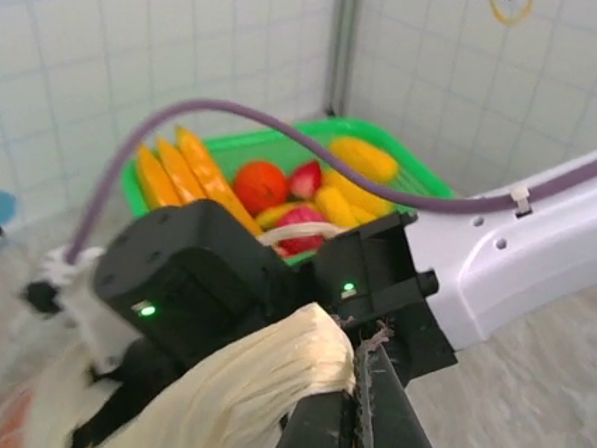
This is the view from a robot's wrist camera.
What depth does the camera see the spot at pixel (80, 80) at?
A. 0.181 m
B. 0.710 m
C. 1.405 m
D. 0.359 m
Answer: B
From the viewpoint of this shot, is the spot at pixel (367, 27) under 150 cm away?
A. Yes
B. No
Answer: A
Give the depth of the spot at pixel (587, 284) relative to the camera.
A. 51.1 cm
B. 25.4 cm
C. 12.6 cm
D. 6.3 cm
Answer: B
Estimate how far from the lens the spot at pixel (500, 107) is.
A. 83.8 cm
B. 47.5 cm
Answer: A
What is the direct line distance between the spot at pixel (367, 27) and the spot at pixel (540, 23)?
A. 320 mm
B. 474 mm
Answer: A
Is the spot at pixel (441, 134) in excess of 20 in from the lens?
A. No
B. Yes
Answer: B
